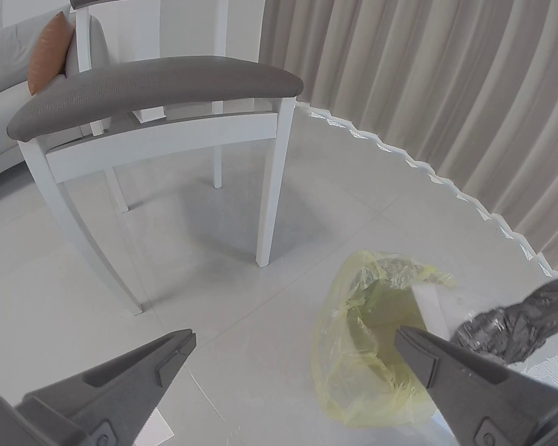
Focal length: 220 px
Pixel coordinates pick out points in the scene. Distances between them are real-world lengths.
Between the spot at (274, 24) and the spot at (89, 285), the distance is 2.136 m.
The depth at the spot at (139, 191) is 0.708 m.
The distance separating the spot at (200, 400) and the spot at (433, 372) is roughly 0.450 m.
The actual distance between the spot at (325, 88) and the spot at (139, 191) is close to 1.474 m.
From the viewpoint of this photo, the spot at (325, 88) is 1.487 m away.
